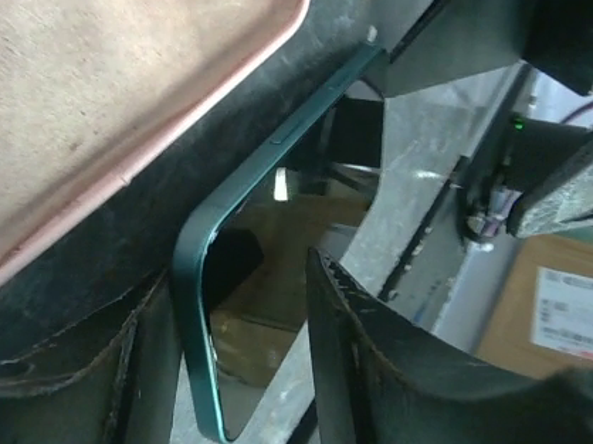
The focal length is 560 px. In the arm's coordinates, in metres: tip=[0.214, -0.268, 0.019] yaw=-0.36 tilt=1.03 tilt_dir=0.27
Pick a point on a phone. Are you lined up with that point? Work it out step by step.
Phone: at (295, 196)
Where the gripper would land if it went straight down: (197, 245)
Offset right in the picture ≈ 0.025 m
Offset up in the picture ≈ 0.010 m
Picture right, in the arm's axes = (cos(yaw), sin(yaw)) = (cos(-0.36), sin(-0.36)) = (0.936, -0.352)
Picture up, in the arm's axes = (-sin(yaw), cos(yaw)) = (0.352, 0.936)
Move = offset right * picture right + offset up * picture up = 0.025 * (0.936, -0.352) + 0.010 * (0.352, 0.936) = (0.027, 0.001) m
Target = tip + move = (0.214, -0.268) + (0.027, 0.001) = (0.241, -0.267) m
Length of the move = sqrt(0.027^2 + 0.001^2) = 0.027 m
Lined up (within 0.02 m)? 0.027 >= 0.02, so no
